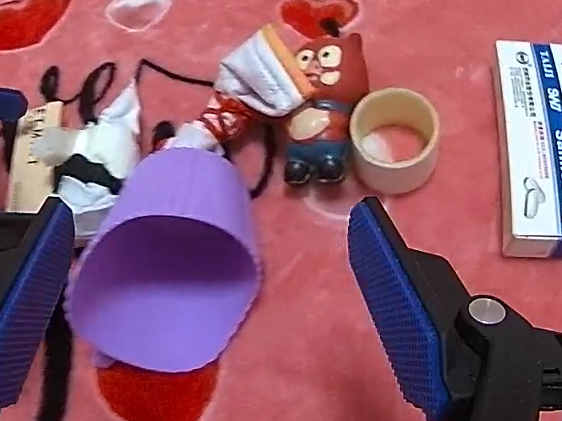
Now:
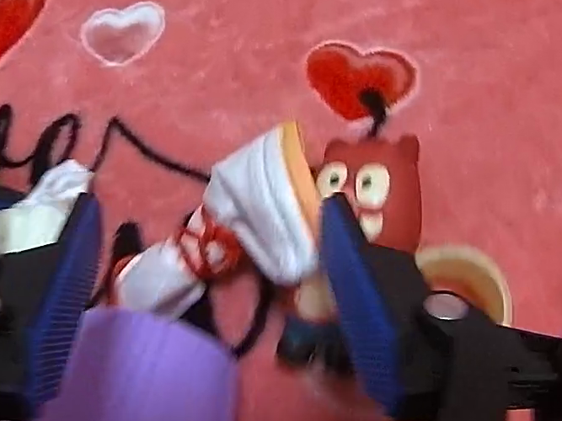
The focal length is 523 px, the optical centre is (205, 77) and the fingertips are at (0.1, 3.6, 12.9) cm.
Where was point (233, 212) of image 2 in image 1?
[238, 87]
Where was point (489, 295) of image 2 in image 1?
[425, 128]
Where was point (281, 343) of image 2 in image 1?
[286, 173]
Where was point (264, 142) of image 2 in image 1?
[253, 39]
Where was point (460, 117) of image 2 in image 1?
[394, 29]
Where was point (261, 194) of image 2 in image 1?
[255, 65]
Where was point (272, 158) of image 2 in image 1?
[260, 44]
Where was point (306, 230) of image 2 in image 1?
[291, 82]
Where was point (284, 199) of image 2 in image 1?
[272, 64]
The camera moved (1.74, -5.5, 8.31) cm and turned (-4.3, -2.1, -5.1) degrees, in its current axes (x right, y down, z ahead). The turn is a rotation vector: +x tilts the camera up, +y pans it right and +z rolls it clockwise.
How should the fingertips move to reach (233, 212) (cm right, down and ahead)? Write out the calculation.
Same point in image 1: (238, 87)
Lens distortion: small
With the camera's turn undone = (238, 87) rotated by (4.3, 2.1, 5.1) degrees = (258, 52)
Shift in y = 52 - 212 = -160 px
Pixels from centre = 52 - 77 = -25 px
Depth = (focal length * move down - pixels from centre * move ahead) / shift = (523 * (-5.5) - (-25) * 8.31) / (-160) = (-2876.5 - (-207.75)) / (-160) = -2668.75 / (-160) = 16.7 cm
Right of the camera = (x - centre x) * depth / focal length = (233 - 205) * 16.7 / 523 = 0.9 cm
Down from the camera = (y - centre y) * depth / focal length = (212 - 77) * 16.7 / 523 = 4.3 cm
From the fingertips = (right, down, depth) - fingertips = (0.9, 4.3, 16.7) - (0.1, 3.6, 12.9) = (0.8, 0.7, 3.8) cm
Between the fingers? no
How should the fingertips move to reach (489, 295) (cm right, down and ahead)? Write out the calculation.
Same point in image 1: (425, 128)
Lens distortion: too large to triangulate
Depth by eye: about 12.7 cm
Right of the camera: about 8.4 cm
Down from the camera: about 6.4 cm
From the fingertips = (right, down, depth) - fingertips = (8.4, 6.4, 12.7) - (0.1, 3.6, 12.9) = (8.3, 2.8, -0.2) cm
Between the fingers? no
